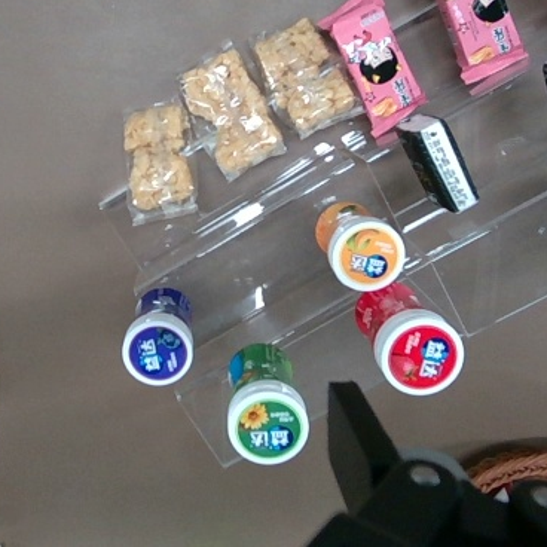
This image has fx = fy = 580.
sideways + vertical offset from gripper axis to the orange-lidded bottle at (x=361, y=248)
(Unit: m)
right 0.128 metres, then down 0.025 metres
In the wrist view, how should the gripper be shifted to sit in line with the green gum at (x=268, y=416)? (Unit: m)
right 0.054 metres, then down 0.129 metres
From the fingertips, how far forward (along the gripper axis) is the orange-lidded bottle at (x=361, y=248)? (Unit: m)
0.274 metres
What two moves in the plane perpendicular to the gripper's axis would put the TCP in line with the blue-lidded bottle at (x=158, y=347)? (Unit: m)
left 0.025 metres, then down 0.103 metres
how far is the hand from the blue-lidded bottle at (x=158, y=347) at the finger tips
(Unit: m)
0.296 metres
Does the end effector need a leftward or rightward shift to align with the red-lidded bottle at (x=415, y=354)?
right
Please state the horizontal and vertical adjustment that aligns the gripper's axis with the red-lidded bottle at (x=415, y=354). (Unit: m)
right 0.149 metres, then down 0.082 metres
